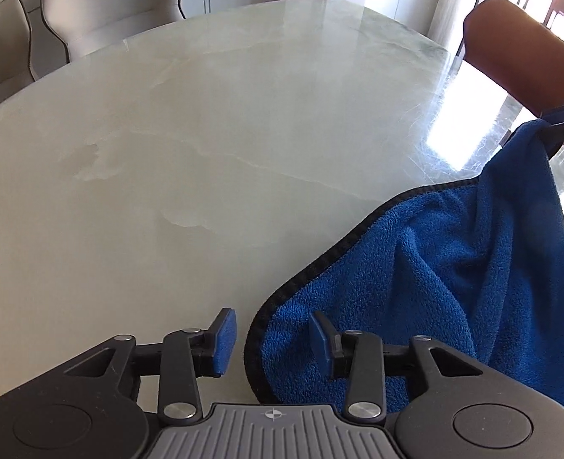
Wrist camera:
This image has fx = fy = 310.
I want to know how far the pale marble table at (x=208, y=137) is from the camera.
236 mm
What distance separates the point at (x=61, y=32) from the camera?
582 mm
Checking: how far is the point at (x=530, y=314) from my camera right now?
161 mm
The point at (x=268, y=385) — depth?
136 mm
